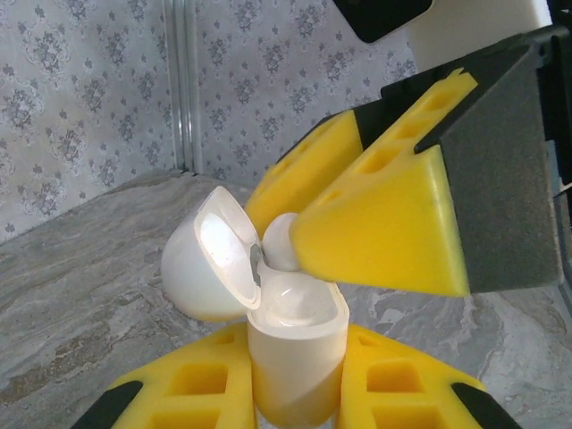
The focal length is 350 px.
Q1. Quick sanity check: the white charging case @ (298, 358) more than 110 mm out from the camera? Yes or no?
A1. no

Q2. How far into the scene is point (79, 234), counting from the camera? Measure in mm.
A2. 496

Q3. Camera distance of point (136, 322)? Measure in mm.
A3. 367

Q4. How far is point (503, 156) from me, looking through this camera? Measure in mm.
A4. 76

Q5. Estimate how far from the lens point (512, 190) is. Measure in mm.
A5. 78

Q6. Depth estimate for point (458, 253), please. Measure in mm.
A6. 75

